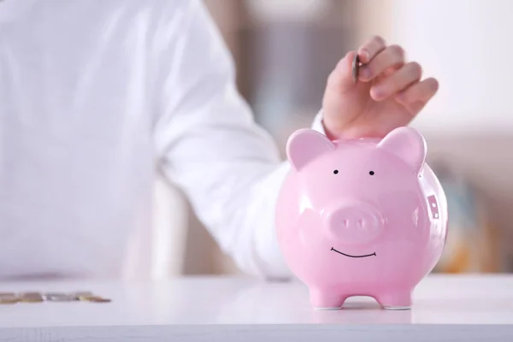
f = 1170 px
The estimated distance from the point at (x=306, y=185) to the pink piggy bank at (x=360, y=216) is 61 millimeters.
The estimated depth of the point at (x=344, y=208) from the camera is 888 millimeters.
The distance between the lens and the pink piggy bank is 884 millimeters.
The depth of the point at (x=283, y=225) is 940 millimeters.
